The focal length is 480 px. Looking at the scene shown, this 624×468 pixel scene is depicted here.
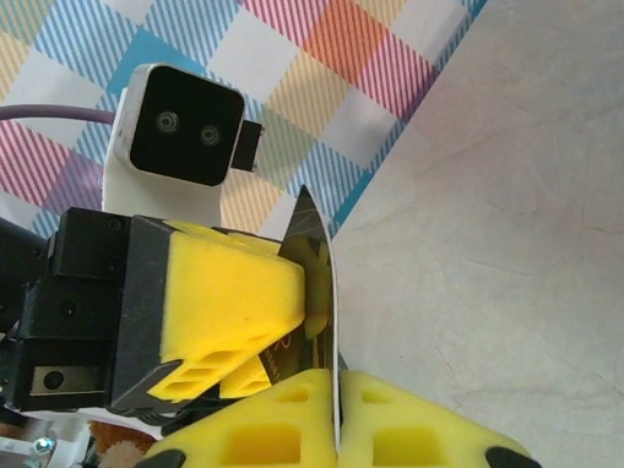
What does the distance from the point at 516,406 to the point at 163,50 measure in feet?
1.744

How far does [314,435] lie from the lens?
68mm

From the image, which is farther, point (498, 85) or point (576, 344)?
point (498, 85)

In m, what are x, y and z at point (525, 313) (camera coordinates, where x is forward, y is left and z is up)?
(0.339, -0.152, -0.056)

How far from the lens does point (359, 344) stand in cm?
49.2

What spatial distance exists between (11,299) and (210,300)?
13.2cm

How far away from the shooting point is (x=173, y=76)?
0.181 m

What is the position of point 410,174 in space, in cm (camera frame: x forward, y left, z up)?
(56.1, -11.5, 7.0)

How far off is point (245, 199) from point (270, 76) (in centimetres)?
16.9

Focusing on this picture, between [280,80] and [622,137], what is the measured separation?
0.415 metres

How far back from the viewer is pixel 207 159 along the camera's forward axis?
0.198 m

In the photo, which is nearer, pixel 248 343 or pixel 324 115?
pixel 248 343

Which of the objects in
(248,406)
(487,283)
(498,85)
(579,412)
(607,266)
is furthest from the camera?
(498,85)

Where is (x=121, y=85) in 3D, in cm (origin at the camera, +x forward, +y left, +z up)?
(58.4, 23.1, 18.2)

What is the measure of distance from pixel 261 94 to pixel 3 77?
0.981 ft

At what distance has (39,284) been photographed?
15.7 cm

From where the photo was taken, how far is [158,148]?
185 millimetres

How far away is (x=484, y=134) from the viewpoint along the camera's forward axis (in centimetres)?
47.4

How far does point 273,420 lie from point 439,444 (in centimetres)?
2.4

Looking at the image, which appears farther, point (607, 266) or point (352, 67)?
point (352, 67)

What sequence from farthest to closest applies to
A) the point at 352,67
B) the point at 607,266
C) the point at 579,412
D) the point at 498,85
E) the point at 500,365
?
the point at 352,67 → the point at 498,85 → the point at 500,365 → the point at 607,266 → the point at 579,412

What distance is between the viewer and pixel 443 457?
0.066 metres

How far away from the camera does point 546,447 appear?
0.284 metres
